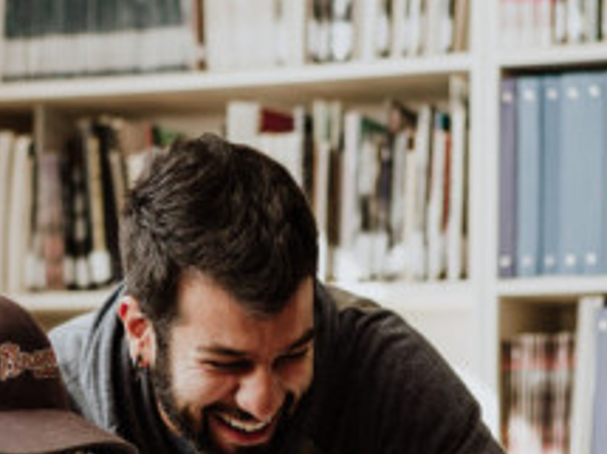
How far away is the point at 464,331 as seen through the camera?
149 inches

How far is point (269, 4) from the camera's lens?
3.77m

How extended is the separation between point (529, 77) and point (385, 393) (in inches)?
56.2

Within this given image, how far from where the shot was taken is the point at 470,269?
141 inches

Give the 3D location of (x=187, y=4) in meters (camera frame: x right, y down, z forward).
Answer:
(-0.21, -0.40, 3.81)

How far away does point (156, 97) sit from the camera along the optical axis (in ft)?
12.7

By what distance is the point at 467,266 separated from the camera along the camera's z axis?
3.62m

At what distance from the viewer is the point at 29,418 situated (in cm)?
185

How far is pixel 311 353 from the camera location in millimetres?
2245

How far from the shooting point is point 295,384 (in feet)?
7.23

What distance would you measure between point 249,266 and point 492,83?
154 centimetres

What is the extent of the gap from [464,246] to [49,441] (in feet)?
6.19

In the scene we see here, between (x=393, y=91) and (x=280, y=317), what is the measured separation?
172cm

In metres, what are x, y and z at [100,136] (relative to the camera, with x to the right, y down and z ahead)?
(-0.37, -0.17, 3.87)

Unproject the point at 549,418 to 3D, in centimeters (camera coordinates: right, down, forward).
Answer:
(41, 32, 353)

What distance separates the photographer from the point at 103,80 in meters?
3.83
